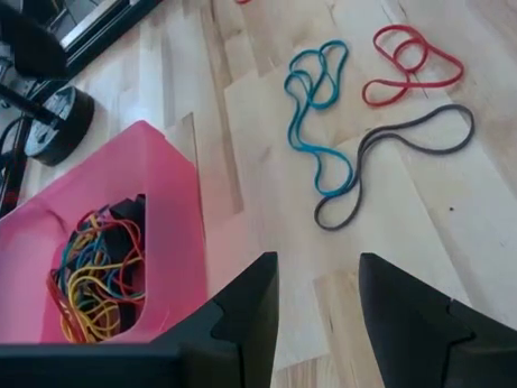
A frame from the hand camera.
(1) Camera view: the bright pink translucent bin at (x=22, y=261) left or right of the gripper? Format: JSON
Solution: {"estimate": "left"}
(2) what depth is the bright pink translucent bin at (x=22, y=261) at
Measure in mm. Format: JSON
Solution: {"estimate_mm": 411}
